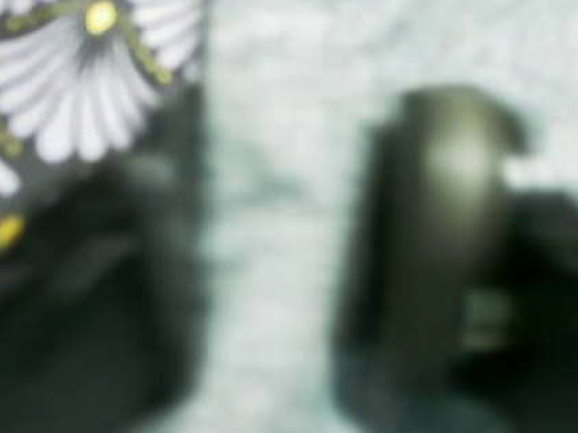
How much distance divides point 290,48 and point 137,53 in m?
0.026

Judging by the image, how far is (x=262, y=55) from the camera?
123 mm

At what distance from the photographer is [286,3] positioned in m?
0.126

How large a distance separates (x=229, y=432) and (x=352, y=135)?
47 mm

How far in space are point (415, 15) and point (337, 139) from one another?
0.030 m

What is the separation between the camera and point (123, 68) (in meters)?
0.124

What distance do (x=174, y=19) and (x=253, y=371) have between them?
6.2 centimetres

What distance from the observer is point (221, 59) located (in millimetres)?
123

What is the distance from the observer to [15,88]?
122 millimetres

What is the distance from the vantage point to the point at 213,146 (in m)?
0.112

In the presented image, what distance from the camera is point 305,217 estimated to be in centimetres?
10.8

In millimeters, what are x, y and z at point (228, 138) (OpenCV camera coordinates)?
(-9, -12, 112)

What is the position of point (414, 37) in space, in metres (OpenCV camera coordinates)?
(0.021, -0.031, 0.126)

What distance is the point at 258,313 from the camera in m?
0.104

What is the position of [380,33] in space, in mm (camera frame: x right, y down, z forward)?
(15, -31, 126)

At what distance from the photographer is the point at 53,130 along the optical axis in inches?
4.73
